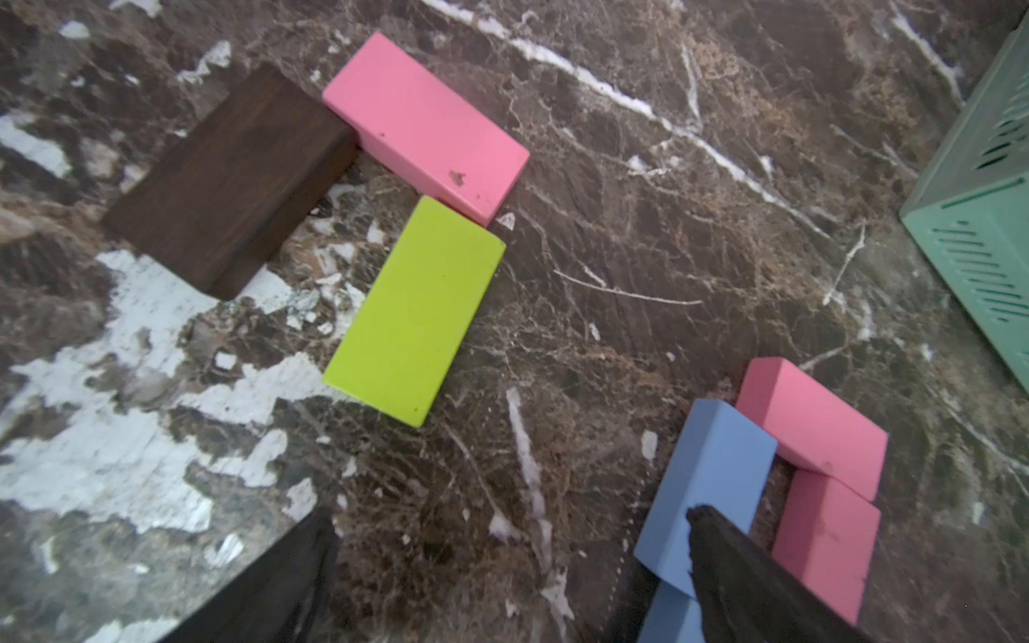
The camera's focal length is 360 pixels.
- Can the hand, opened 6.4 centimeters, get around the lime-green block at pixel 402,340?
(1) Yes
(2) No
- (1)
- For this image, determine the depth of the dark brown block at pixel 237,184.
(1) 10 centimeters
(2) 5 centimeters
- (1)
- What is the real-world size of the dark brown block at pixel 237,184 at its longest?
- 6 centimeters
